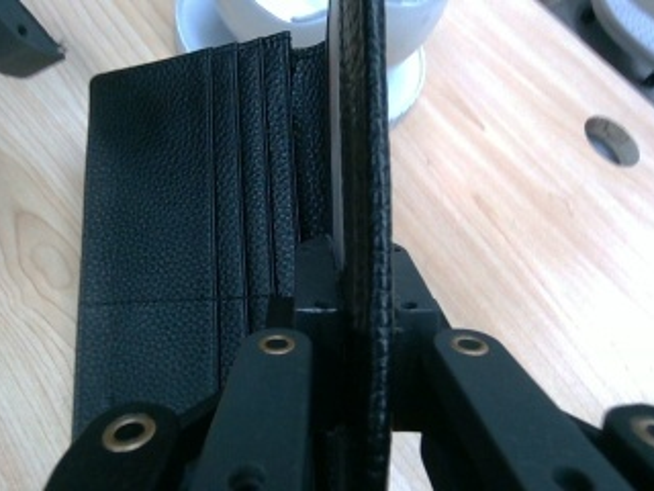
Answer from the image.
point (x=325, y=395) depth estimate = 8.1cm
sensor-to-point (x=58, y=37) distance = 24.9cm
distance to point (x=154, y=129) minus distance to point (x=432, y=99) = -15.1cm
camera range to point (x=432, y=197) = 27.5cm
